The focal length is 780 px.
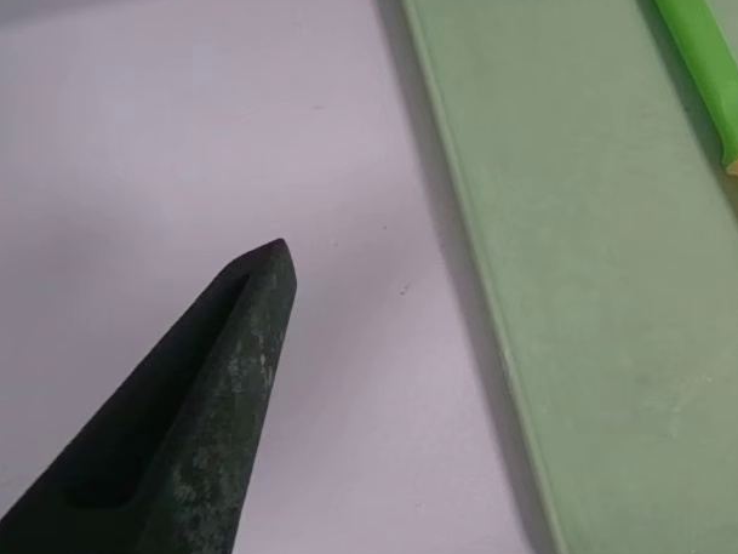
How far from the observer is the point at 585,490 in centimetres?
23.0

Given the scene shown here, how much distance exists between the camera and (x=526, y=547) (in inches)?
9.09

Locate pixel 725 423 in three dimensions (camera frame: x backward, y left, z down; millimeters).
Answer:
(-230, -112, 46)

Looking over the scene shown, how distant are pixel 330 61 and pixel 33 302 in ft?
0.362

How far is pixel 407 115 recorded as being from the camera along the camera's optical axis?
0.244 m

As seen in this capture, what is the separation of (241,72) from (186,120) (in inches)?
0.86

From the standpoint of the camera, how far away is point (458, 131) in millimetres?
241

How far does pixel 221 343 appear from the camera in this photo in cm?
10.1

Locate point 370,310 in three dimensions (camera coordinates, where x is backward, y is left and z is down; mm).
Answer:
(-239, -1, 10)

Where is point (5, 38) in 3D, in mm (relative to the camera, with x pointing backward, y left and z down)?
(-250, 103, -69)

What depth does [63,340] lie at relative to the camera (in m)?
0.241

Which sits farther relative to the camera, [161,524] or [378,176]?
[378,176]

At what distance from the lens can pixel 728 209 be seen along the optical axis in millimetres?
236

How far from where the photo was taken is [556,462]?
9.10 inches

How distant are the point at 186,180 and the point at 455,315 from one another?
0.089m

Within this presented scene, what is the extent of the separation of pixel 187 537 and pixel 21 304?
17.5 centimetres

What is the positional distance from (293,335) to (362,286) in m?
0.025

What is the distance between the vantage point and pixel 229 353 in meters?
0.100

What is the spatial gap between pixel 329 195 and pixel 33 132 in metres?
0.085

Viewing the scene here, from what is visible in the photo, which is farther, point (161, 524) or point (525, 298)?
point (525, 298)

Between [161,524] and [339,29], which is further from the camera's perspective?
[339,29]
